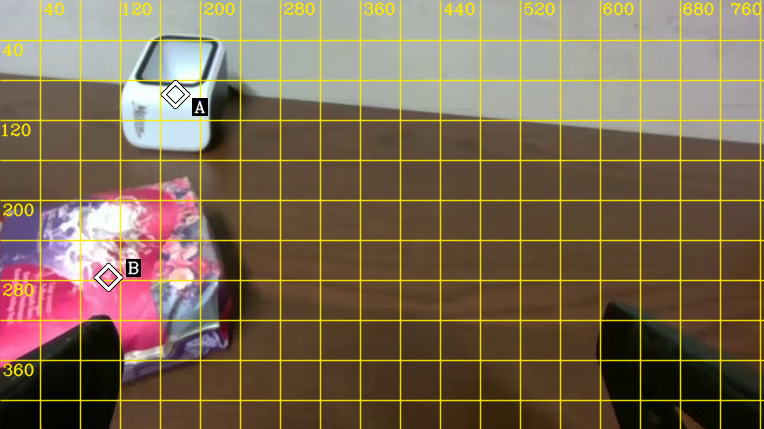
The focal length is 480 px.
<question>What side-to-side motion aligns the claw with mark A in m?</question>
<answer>left by 0.172m</answer>
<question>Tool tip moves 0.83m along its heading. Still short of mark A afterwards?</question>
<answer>nope</answer>
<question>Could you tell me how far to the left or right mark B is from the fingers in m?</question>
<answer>left by 0.128m</answer>
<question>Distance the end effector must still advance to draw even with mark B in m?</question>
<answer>0.131m</answer>
